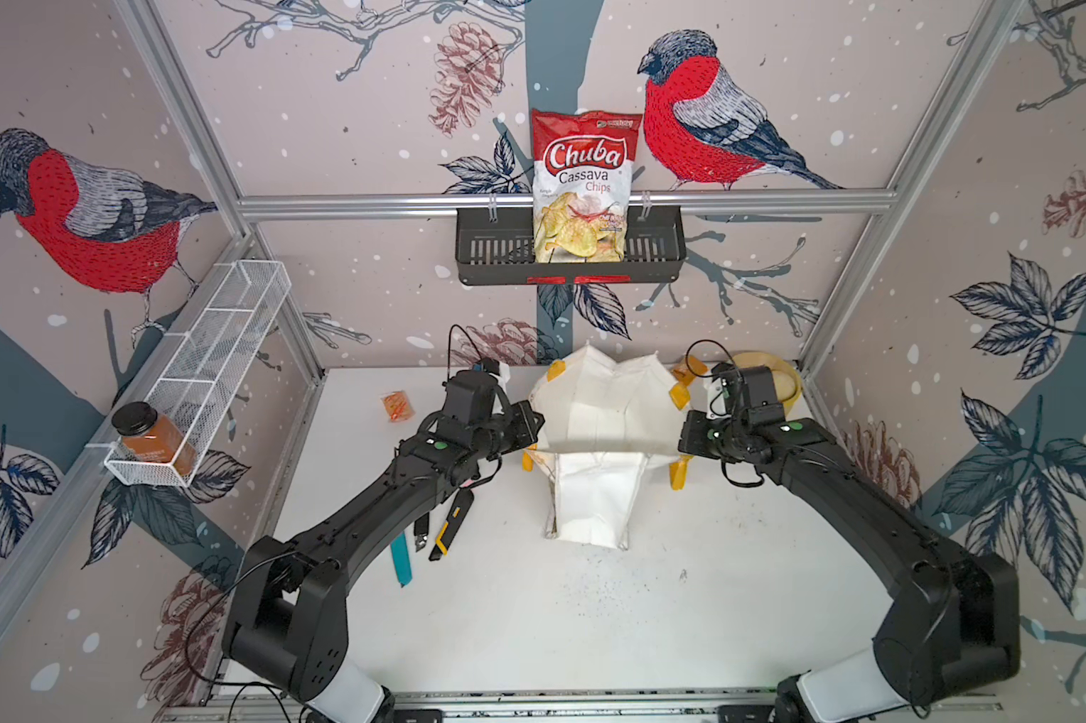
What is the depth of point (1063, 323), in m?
0.669
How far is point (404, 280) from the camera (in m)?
1.105
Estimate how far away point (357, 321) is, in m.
1.177
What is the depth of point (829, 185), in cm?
96.7
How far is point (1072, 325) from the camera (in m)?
0.659
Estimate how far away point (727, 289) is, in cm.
115.5
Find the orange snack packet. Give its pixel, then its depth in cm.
(398, 407), 113.4 cm
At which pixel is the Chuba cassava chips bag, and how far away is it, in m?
(581, 160), 0.866 m
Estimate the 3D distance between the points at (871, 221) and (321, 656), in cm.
114.5
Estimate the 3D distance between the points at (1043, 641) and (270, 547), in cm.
98.2
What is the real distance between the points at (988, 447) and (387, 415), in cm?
107.4
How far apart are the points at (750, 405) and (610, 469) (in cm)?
22.9
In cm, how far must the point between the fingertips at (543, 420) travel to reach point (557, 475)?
11.2
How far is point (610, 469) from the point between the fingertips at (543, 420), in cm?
14.0
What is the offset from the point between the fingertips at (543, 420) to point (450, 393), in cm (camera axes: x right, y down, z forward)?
-12.0, -3.7, -20.0
